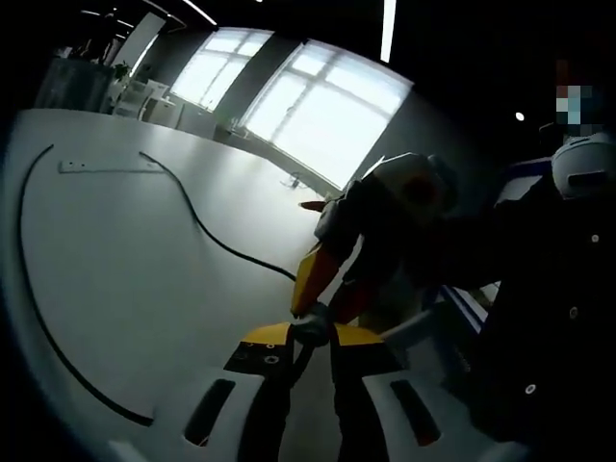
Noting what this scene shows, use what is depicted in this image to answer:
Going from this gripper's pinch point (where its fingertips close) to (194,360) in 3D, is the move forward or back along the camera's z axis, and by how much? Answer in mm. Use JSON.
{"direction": "forward", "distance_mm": 26}

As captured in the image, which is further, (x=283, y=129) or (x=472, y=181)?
(x=283, y=129)

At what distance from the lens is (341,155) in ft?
7.969

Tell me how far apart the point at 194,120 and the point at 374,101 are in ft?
7.041

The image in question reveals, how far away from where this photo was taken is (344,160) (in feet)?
7.969

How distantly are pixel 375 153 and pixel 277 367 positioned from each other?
252.4cm

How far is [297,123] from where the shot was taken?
2521 mm

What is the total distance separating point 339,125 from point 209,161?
2.121m

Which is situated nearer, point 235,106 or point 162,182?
point 162,182

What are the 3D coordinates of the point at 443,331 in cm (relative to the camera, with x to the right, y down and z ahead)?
(21.3, 15.9, 25.0)

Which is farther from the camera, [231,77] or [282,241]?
[231,77]

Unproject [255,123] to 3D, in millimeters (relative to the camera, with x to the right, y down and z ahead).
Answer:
(-853, -1667, 2706)

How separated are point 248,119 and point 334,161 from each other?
1.555m

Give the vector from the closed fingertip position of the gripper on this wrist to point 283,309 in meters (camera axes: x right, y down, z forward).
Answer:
(-0.046, 0.058, 0.178)

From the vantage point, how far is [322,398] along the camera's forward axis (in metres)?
0.180

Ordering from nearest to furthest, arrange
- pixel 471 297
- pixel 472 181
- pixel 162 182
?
pixel 162 182, pixel 471 297, pixel 472 181

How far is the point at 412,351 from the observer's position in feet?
0.850

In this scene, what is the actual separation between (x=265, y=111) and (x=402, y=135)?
1999 mm

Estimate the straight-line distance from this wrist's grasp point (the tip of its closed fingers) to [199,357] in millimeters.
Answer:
132

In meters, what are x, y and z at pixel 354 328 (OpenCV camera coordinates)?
(0.024, 0.054, 0.104)

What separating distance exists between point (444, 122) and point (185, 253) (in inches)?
112.52

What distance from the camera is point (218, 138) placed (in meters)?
2.299

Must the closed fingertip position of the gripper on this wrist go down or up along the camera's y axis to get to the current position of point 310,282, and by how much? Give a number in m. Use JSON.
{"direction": "up", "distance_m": 0.026}

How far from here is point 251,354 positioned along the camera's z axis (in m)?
0.075

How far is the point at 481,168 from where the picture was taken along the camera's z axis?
1829 mm

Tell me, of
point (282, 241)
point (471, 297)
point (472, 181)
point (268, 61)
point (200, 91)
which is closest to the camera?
point (282, 241)

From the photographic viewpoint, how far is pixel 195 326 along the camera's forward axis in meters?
0.176
